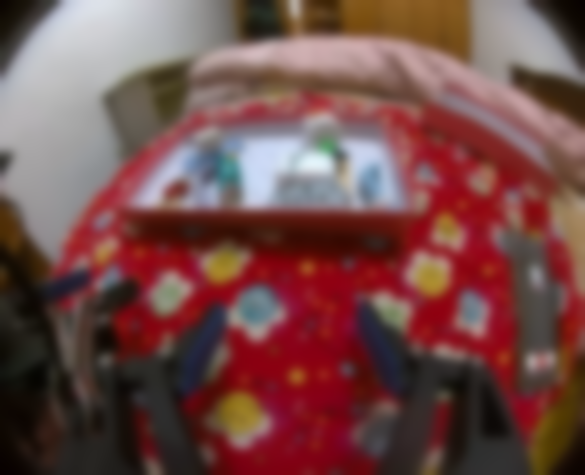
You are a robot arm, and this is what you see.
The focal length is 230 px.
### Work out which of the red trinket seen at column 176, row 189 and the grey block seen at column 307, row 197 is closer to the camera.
The grey block

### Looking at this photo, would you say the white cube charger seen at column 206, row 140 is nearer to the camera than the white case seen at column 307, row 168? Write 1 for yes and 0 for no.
0

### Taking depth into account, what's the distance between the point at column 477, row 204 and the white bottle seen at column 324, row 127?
About 183 mm

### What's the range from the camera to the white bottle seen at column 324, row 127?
About 210 mm

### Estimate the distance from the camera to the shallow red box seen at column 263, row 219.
About 158 mm

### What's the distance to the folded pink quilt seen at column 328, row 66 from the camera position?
About 507 mm

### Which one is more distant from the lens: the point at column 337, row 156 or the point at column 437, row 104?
The point at column 437, row 104

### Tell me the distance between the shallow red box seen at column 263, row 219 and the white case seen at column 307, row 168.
About 64 mm

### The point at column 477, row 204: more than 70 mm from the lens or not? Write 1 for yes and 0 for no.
1

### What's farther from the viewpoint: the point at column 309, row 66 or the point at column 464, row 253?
The point at column 309, row 66

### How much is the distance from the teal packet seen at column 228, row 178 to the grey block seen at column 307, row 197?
About 84 mm

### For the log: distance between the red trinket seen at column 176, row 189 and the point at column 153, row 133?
About 1263 mm

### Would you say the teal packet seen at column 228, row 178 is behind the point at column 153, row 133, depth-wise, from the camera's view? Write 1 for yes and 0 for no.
0

